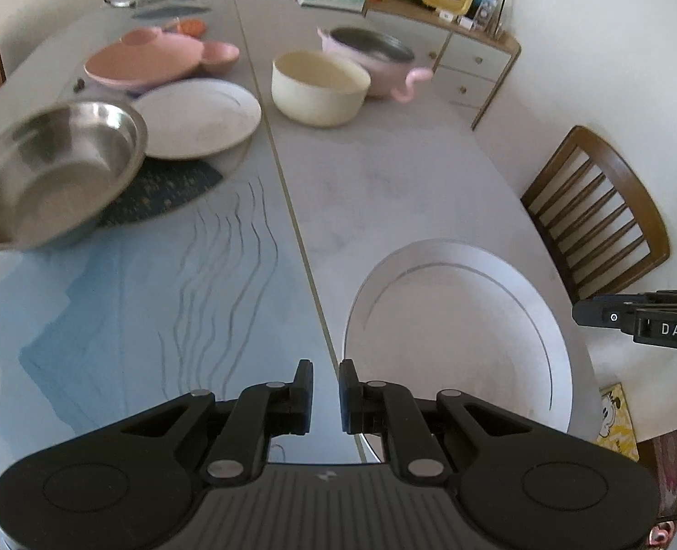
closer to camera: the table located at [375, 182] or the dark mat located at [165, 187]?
The closer one is the dark mat.
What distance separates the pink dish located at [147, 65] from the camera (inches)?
The camera is 14.4 in from the pink dish located at [147, 65].
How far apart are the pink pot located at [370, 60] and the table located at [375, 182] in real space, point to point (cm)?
Looks like 17.0 cm.
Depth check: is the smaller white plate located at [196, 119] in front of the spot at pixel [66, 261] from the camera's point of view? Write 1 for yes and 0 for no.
0
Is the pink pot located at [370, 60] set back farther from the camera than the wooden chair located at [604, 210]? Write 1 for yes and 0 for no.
0
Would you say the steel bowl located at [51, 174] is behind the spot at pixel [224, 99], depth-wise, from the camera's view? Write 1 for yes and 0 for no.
0
